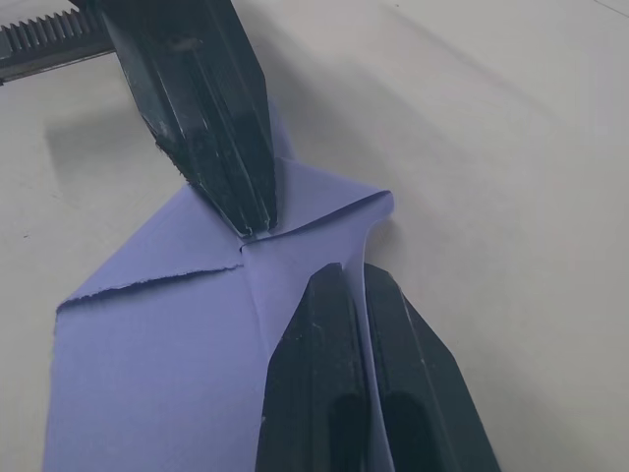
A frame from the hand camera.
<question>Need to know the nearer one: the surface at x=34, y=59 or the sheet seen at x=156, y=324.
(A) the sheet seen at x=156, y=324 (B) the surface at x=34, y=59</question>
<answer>(A)</answer>
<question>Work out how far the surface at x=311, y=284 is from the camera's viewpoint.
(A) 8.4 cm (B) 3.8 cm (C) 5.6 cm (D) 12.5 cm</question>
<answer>(A)</answer>
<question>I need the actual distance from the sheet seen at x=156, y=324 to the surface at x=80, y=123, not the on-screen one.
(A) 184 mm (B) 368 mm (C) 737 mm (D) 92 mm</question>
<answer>(D)</answer>
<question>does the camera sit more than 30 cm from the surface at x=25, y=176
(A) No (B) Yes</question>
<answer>(A)</answer>
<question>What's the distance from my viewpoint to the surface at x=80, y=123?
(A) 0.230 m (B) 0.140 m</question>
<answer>(B)</answer>
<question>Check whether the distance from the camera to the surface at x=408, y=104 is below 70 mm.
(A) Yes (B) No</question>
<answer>(B)</answer>
